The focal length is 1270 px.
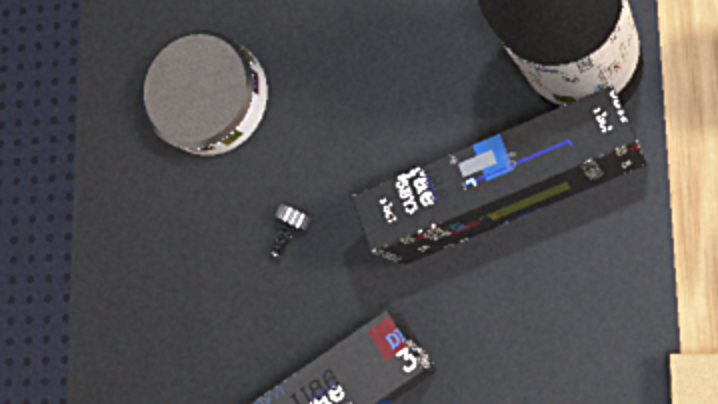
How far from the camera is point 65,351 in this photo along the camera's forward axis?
65.20 inches

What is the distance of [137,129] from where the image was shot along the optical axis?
93.7 centimetres

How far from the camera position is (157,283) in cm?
91.6

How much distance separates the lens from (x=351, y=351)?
0.827 meters
